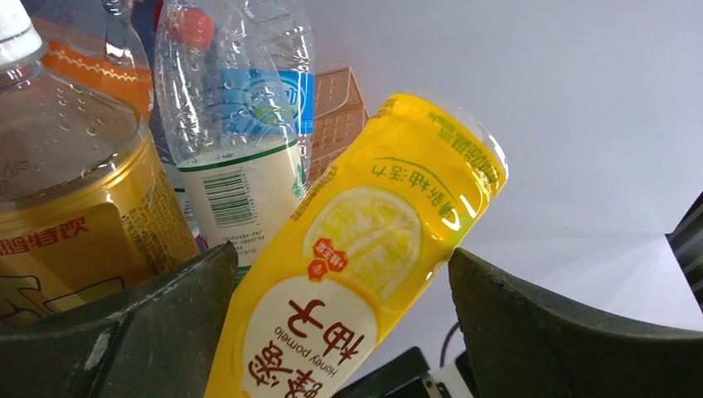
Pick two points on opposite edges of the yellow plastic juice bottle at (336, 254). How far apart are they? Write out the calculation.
Real size: about 5.1 cm
Endpoints: (290, 219), (407, 309)
Size in pixels = sqrt((407 - 290)^2 + (309 - 219)^2) = 148 px
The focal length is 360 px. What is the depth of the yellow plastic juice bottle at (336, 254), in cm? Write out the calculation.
Depth = focal length * real size / size in pixels = 360 * 5.1 / 148 = 12.4 cm
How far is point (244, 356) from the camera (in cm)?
12.6
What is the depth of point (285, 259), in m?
0.125
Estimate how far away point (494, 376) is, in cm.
10.0
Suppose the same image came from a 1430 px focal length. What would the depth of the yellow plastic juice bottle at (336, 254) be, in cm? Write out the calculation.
Depth = focal length * real size / size in pixels = 1430 * 5.1 / 148 = 49.3 cm
